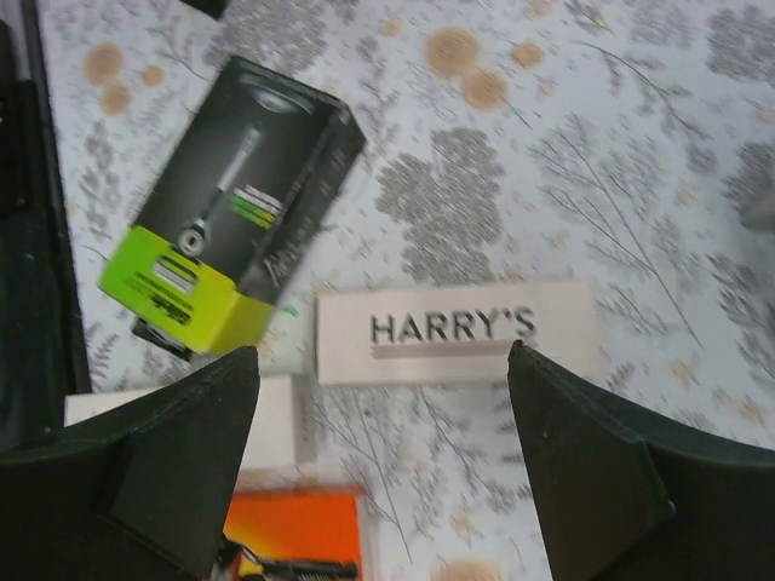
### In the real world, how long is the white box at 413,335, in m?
0.163 m

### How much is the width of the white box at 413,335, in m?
0.055 m

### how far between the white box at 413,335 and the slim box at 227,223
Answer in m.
0.137 m

